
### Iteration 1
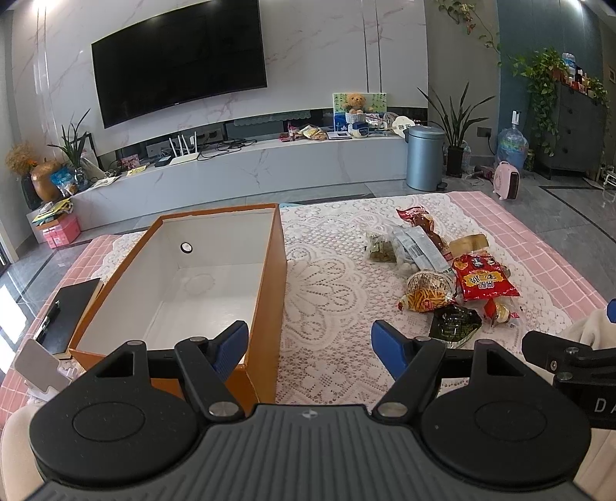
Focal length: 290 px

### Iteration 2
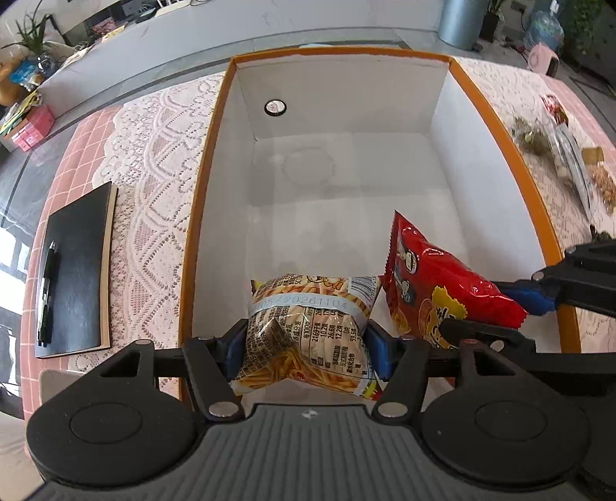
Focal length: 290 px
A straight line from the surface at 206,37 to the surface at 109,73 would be 61.8 cm long.
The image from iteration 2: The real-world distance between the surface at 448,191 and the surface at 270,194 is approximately 18.7 cm.
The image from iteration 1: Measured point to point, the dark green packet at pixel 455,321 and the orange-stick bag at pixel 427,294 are 5.5 cm apart.
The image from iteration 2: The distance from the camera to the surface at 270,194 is 28.2 cm.
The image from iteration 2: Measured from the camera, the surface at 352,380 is 11.0 cm away.
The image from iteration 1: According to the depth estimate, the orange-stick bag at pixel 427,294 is 36.6 cm from the camera.
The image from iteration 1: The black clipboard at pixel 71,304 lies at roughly 42.6 cm from the camera.
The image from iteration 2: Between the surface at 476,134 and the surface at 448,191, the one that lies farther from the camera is the surface at 448,191.
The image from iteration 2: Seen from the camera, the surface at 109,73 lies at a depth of 110.8 cm.
